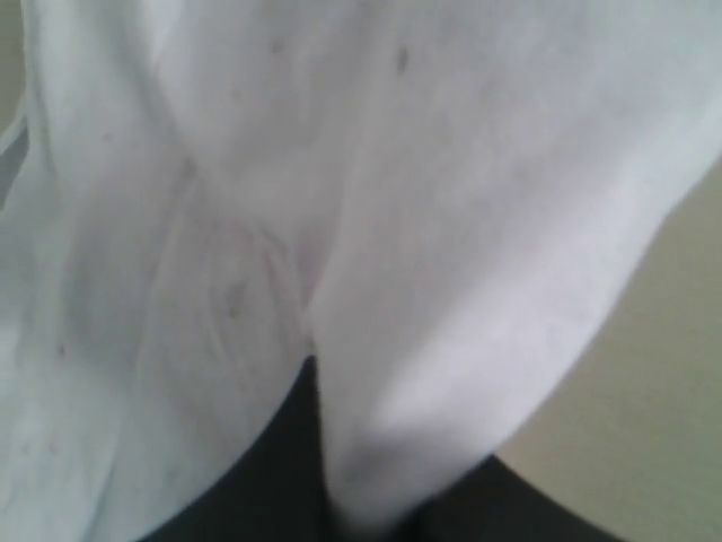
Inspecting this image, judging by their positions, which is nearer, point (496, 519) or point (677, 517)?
point (496, 519)

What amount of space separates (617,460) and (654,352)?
0.027 m

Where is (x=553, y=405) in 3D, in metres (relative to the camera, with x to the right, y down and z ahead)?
(0.048, 0.039, 0.137)

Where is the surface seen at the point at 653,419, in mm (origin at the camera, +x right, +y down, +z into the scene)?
(67, 39, 127)

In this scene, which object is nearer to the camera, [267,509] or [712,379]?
[267,509]

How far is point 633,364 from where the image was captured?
0.130m

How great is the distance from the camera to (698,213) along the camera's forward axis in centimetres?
12.5

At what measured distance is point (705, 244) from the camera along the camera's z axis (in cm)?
12.4

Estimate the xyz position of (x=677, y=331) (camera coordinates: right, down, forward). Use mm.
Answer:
(71, 19, 126)

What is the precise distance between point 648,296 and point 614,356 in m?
0.016

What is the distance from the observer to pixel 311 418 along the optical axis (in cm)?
8.8

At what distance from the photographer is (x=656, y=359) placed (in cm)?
12.8

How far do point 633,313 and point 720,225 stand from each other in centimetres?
2.6

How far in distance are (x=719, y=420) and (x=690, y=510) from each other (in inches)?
0.84

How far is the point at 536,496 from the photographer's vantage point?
0.067 meters

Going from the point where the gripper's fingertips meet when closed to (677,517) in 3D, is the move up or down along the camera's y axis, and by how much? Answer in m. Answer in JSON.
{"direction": "down", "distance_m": 0.029}

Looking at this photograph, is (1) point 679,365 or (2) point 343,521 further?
(1) point 679,365

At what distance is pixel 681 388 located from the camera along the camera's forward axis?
0.411 ft

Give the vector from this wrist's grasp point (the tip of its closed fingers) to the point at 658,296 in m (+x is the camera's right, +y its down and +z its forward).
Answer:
(0.069, -0.021, 0.008)

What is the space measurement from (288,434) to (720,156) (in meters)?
0.112

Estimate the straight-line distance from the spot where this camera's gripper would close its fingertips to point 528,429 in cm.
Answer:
4.8

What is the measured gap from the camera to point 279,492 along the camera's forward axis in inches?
2.69

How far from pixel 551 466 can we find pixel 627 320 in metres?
0.040

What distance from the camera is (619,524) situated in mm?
130
